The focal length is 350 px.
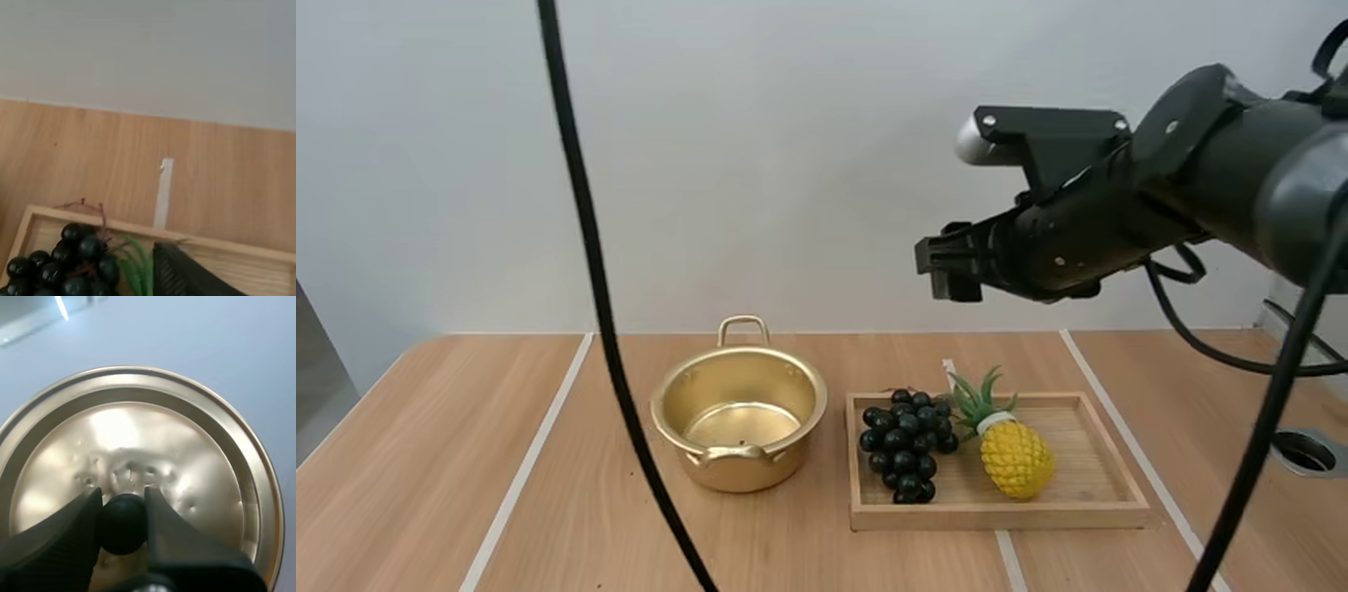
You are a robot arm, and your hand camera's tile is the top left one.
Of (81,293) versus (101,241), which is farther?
(101,241)

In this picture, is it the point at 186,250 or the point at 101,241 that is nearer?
the point at 101,241

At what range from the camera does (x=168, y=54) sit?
350mm

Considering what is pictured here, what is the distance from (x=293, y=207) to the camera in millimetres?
369

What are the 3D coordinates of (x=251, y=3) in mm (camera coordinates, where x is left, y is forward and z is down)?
(-82, 297, -116)

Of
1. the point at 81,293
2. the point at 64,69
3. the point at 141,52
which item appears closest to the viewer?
the point at 81,293

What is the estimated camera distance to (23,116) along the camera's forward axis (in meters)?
0.425

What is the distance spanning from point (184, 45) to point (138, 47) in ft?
0.147

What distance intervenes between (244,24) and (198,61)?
5.4cm

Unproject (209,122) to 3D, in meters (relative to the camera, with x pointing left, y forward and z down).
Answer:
(-0.071, 0.427, -0.029)

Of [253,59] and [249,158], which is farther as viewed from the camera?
[249,158]

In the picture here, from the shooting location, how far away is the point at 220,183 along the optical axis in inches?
14.99

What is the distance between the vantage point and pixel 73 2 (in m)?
0.311

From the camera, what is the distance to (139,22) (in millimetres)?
322

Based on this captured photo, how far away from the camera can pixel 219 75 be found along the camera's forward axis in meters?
0.365

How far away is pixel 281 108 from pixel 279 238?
0.137 metres

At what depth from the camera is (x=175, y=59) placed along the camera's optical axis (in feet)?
1.161

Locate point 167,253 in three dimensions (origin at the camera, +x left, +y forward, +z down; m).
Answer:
(-0.006, 0.104, 0.031)

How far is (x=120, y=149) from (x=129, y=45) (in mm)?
117

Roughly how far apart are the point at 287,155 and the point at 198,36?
17.1 centimetres

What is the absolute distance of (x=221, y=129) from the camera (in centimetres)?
42.2

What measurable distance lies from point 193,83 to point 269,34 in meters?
0.087

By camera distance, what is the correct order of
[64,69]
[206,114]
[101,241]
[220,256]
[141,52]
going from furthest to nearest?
1. [206,114]
2. [64,69]
3. [141,52]
4. [220,256]
5. [101,241]
